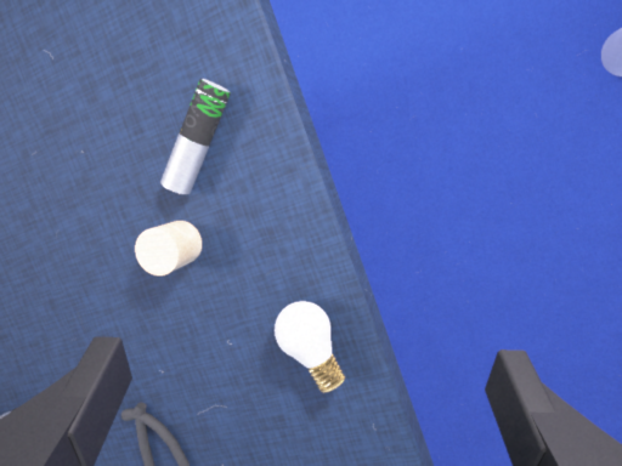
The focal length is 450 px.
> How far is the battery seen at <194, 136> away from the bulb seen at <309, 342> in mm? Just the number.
131
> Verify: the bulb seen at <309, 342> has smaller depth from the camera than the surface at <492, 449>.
yes
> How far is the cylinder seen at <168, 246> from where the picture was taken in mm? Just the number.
259
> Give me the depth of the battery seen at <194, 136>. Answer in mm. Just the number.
254
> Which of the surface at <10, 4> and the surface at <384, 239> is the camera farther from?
surface at <384, 239>
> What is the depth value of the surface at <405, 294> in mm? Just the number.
1056
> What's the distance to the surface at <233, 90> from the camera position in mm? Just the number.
261
